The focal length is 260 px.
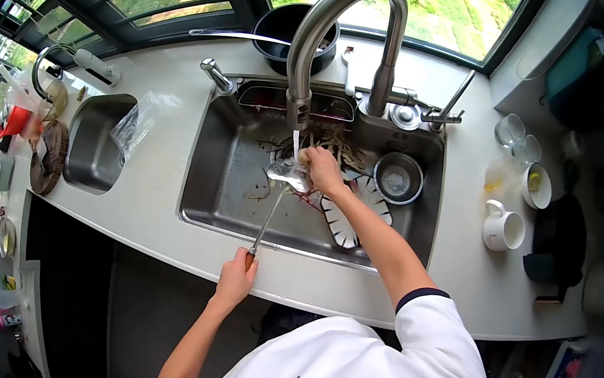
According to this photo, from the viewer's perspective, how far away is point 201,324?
39.4 cm

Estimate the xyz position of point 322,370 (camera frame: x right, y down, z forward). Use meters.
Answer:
(0.030, 0.194, 0.226)

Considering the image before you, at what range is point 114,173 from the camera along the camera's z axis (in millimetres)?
869

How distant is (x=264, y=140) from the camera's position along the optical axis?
2.725ft

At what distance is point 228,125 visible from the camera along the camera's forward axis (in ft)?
2.573

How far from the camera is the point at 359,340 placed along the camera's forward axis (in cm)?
28.4

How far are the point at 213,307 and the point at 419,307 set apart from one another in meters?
0.355

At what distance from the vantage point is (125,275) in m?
1.874

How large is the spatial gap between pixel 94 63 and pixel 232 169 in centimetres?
62.2

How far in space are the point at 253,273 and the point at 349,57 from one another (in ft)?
1.853

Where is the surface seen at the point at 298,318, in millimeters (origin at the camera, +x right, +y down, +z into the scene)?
(-1, 278, 503)

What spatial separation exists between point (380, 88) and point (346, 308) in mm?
481

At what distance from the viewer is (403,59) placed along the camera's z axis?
0.532 meters

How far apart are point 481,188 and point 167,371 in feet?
2.510

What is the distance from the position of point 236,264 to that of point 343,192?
259 millimetres

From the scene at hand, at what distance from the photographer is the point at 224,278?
46.1 cm

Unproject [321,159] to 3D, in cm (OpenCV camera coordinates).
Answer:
(4.3, -6.6, 56.5)

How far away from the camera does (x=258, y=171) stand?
31.88 inches
